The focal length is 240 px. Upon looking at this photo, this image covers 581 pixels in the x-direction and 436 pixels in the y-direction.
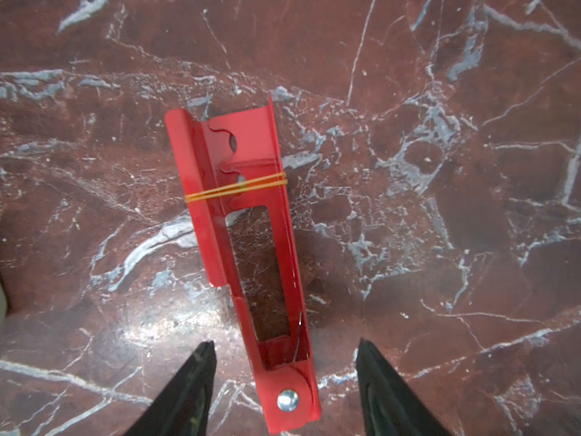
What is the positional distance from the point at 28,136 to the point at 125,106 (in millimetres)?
50

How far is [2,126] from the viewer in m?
0.117

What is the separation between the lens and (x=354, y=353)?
0.142 metres

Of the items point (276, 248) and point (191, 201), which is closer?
point (191, 201)

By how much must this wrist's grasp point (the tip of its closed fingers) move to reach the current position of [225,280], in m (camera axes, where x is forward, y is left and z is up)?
(0.011, 0.027, 0.024)

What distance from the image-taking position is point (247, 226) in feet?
0.430

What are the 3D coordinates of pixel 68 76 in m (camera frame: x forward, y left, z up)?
(0.117, 0.110, 0.065)

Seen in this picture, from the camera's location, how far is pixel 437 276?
0.142m

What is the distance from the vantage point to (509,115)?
0.446ft

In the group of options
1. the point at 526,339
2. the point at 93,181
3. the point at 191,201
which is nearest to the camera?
the point at 191,201

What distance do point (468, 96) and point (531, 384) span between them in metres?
0.164

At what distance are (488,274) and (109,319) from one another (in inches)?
8.40

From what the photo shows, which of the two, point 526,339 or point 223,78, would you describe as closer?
point 223,78

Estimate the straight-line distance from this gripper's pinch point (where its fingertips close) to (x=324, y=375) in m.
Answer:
0.062

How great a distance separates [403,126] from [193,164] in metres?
0.109

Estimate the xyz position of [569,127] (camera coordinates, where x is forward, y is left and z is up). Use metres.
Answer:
(0.139, -0.155, 0.047)

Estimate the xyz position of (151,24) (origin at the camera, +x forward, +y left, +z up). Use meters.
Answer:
(0.118, 0.069, 0.089)

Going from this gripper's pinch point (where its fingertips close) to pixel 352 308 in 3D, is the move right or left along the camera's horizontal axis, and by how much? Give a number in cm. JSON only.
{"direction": "right", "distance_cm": 3.6}

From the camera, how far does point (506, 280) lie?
0.476 ft

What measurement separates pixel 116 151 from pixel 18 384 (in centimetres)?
13.0

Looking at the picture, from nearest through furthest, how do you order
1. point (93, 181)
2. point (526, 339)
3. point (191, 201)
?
point (191, 201), point (93, 181), point (526, 339)

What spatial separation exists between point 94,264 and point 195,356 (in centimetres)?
8.7

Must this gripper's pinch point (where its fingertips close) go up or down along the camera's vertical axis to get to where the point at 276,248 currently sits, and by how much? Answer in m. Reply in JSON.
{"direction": "up", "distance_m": 0.034}

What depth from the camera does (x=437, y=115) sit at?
0.133 m

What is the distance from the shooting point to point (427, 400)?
0.487ft

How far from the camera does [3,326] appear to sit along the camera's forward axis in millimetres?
126
